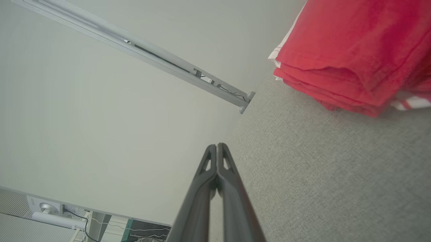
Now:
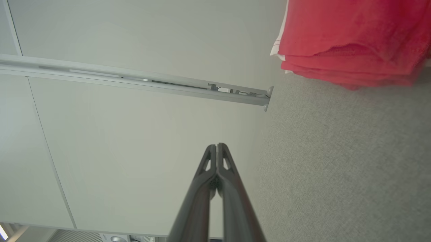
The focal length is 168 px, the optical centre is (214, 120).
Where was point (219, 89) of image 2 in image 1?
[202, 77]
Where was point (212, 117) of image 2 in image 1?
[189, 103]
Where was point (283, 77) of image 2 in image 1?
[268, 85]
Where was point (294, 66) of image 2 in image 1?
[286, 75]
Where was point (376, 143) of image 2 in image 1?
[335, 158]
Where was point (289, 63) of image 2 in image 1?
[282, 71]
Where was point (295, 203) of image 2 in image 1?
[251, 198]
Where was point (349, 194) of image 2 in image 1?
[302, 196]
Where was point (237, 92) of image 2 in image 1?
[219, 86]
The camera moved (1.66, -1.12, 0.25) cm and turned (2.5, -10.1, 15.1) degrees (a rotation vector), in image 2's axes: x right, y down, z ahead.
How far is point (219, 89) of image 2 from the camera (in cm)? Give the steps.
Same point in image 1: (202, 77)
Lens distortion: small
Corrected for the turn = (202, 77) rotated by (-2.5, 10.1, -15.1) degrees = (222, 85)
Disparity in y = 85 - 89 = -4 px, too small to triangulate
Depth ~ 67.7 cm
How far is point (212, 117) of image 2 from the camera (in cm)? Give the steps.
Same point in image 1: (189, 103)
Lens distortion: small
Corrected for the turn = (189, 103) rotated by (-2.5, 10.1, -15.1) degrees = (216, 114)
Disparity in x = 216 - 212 = 4 px, too small to triangulate
Depth ~ 74.3 cm
